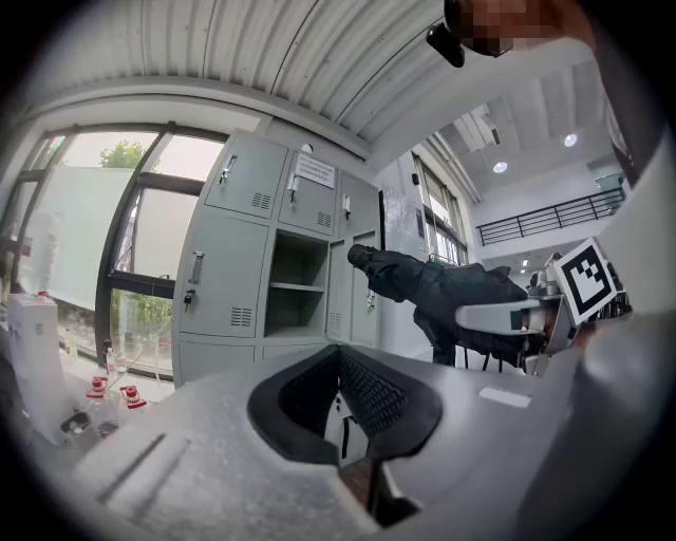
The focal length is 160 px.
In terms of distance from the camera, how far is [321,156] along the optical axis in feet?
4.641

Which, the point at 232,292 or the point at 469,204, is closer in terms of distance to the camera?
the point at 232,292

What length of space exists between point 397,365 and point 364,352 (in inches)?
0.95

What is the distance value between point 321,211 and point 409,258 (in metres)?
0.606

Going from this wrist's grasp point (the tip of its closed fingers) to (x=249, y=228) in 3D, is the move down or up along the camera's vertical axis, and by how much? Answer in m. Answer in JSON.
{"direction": "up", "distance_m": 0.204}

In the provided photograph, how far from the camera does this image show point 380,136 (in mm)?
1592

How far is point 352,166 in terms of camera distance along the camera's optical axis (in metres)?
1.632

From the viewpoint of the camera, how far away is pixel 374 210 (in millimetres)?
948

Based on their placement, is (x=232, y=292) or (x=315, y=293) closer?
(x=232, y=292)

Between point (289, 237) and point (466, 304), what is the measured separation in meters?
0.661

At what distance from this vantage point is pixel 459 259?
4.156 m

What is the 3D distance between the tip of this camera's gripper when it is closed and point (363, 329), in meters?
0.452

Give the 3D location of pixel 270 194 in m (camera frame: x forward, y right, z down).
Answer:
(0.610, -0.285, -0.312)

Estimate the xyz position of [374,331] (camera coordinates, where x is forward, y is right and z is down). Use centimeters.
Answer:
(49.3, 11.7, 20.5)

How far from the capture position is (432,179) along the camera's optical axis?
425.5cm

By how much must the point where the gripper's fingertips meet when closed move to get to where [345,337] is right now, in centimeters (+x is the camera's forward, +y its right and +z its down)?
(45.2, 2.0, 20.3)

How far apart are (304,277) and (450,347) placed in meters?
0.899

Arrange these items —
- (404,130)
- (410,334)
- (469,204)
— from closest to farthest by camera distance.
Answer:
(410,334) → (404,130) → (469,204)

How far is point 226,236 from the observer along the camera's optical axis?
0.498 meters

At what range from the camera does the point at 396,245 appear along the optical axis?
3.448ft

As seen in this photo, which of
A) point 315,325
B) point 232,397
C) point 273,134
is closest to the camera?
point 232,397

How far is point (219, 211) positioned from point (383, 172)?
7.028 feet

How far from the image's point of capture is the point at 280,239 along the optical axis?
724mm

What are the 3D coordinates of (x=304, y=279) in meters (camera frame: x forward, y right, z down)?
(0.991, -0.213, 0.070)

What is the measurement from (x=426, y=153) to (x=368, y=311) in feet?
17.368

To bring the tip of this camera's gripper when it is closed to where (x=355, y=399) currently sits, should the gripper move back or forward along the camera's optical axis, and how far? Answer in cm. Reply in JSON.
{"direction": "back", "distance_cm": 2.6}

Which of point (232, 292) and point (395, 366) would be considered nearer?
point (395, 366)
